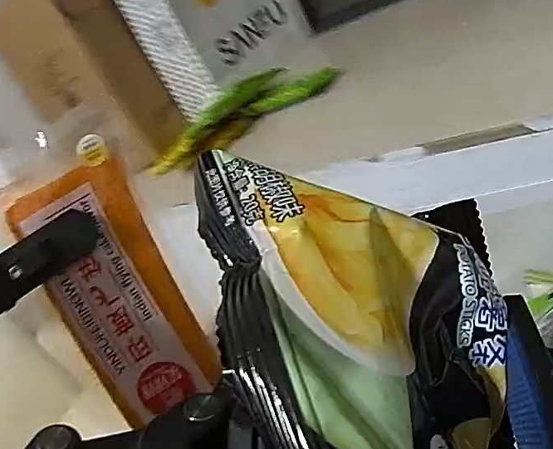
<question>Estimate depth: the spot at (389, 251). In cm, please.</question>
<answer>10.2</answer>
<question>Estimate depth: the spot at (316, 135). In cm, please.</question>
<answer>52.4</answer>
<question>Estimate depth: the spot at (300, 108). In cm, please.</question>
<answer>62.9</answer>
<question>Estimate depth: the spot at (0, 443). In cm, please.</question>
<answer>106.8</answer>
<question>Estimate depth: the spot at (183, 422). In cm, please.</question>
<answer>8.3</answer>
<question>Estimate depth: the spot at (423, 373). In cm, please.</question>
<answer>8.9</answer>
